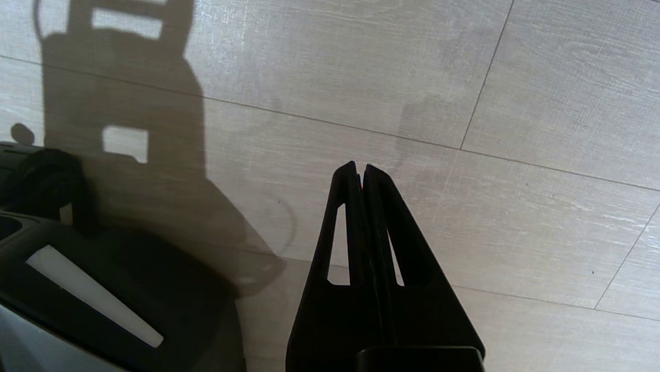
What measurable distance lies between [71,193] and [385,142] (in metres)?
0.375

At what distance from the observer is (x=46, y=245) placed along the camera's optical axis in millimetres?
265

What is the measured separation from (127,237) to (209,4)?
0.954 ft

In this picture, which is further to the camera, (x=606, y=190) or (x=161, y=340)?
(x=606, y=190)

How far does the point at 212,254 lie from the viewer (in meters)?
0.486

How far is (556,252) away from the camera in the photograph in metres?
0.468

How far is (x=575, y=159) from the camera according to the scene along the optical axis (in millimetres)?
419

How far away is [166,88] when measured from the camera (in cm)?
40.3

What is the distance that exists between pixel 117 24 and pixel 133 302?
287 mm

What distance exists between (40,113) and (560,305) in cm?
72.4

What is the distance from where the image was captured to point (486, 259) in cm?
47.5

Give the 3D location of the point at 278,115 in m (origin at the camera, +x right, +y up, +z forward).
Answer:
(-0.059, 0.081, 0.411)

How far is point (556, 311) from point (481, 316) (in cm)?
10.7

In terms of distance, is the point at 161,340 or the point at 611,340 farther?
the point at 611,340

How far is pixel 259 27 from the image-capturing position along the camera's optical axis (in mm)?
374

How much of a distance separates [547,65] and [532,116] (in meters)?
0.055

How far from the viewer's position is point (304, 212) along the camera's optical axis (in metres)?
0.457

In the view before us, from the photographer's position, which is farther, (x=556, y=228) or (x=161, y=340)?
(x=556, y=228)

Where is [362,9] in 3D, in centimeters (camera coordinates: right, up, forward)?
(3.3, 18.1, 36.4)

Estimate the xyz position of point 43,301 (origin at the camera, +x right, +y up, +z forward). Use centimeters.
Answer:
(-19.3, -7.8, 23.9)

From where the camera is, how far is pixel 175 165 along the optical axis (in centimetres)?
43.9
